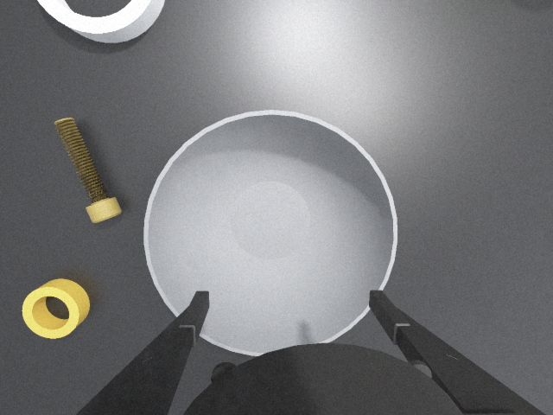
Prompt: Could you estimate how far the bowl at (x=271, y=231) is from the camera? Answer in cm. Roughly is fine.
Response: 31

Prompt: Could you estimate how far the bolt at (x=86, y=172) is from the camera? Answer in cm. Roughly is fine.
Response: 28

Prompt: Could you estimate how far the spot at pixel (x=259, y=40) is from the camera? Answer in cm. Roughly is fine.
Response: 29

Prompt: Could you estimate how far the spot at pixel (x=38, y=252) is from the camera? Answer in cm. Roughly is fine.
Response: 31

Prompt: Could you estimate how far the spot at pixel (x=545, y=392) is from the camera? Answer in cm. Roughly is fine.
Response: 35

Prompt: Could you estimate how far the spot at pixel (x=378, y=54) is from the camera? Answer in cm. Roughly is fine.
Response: 29

